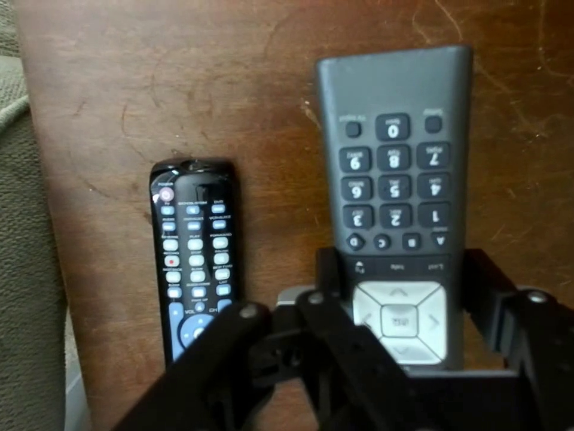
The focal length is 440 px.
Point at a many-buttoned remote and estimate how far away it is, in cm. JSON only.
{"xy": [394, 94], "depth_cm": 13.7}
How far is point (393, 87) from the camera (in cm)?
13.7
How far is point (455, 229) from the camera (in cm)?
14.9
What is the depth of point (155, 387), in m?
0.091
